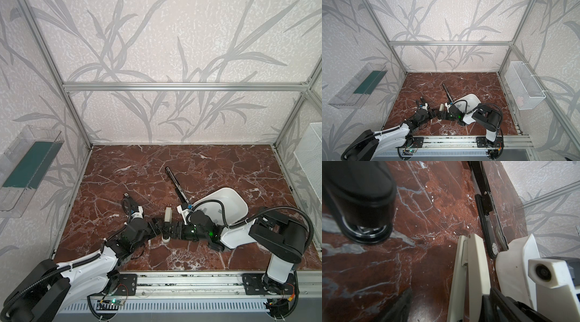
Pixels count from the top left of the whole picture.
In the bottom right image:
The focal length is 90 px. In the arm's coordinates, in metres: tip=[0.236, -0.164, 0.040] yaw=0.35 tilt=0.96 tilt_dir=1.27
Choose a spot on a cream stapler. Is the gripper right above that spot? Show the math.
Cream stapler: at (469, 272)
Where the gripper would land: (433, 287)
Error right in the image ≈ 0.031 m
Error up in the image ≈ 0.017 m
Image right, in the arm's axes = (cos(yaw), sin(yaw)) = (cos(0.35), sin(0.35)) = (0.939, 0.343)
Image up, in the arm's axes = (-sin(yaw), cos(yaw)) = (-0.343, 0.939)
Move = error right × image right + error up × image up = 0.031 × (0.939, 0.343) + 0.017 × (-0.343, 0.939) = (0.023, 0.027) m
Target = tip + move = (0.236, -0.164) + (0.023, 0.027) = (0.259, -0.137) m
Length of the move = √(0.023² + 0.027²) = 0.035 m
Lined up (within 0.02 m)? 0.035 ≥ 0.02, so no
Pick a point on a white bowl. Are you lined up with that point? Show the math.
White bowl: at (514, 265)
Where the gripper would land: (433, 287)
Error right in the image ≈ 0.167 m
Error up in the image ≈ 0.024 m
Image right, in the arm's axes = (cos(yaw), sin(yaw)) = (cos(0.35), sin(0.35)) = (0.939, 0.343)
Image up, in the arm's axes = (-sin(yaw), cos(yaw)) = (-0.343, 0.939)
Move = error right × image right + error up × image up = 0.167 × (0.939, 0.343) + 0.024 × (-0.343, 0.939) = (0.149, 0.080) m
Target = tip + move = (0.236, -0.164) + (0.149, 0.080) = (0.385, -0.084) m
Length of the move = √(0.149² + 0.080²) = 0.169 m
Lined up (within 0.02 m)? 0.169 ≥ 0.02, so no
